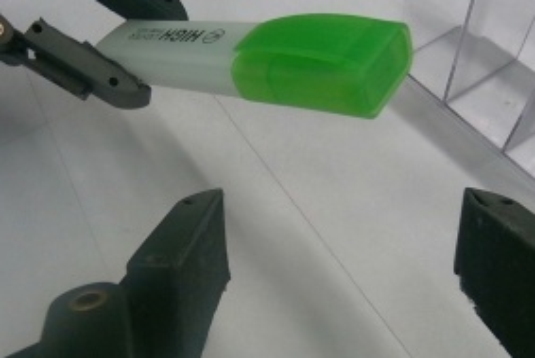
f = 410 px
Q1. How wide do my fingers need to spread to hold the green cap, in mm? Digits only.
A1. 23

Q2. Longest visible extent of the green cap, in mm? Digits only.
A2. 44

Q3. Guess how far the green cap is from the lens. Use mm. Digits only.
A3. 92

